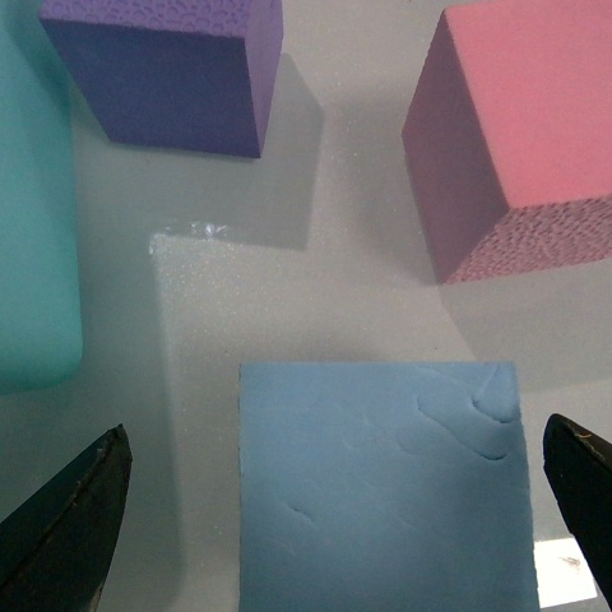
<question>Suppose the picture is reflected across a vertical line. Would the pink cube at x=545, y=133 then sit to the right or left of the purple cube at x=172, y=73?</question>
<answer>left</answer>
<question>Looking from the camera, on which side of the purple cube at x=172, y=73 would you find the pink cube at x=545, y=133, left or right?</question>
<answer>right</answer>
